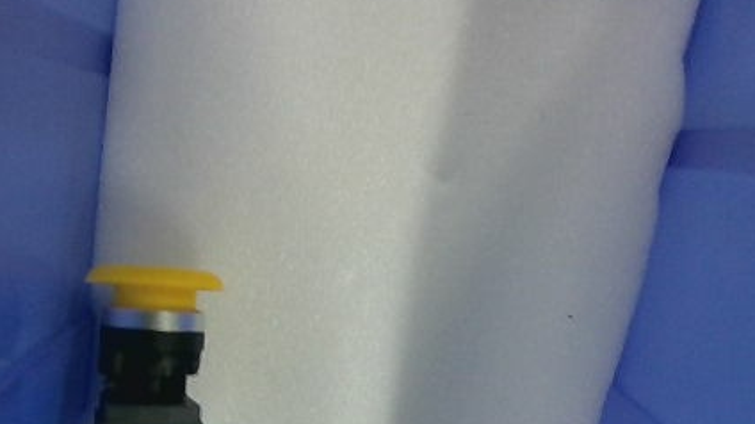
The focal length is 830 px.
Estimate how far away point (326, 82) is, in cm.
24.5
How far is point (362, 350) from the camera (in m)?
0.264
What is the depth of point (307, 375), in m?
0.265
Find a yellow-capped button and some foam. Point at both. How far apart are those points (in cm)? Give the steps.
Yellow-capped button: at (150, 289), depth ≈ 22.9 cm
Foam: at (396, 114), depth ≈ 24.7 cm
Gap across the image ≈ 8.7 cm
Depth gap = 24.7 - 22.9 = 1.8 cm
Straight-line distance = sqrt(gap across the image^2 + depth gap^2) = sqrt(8.7^2 + 1.8^2) = 8.9 cm
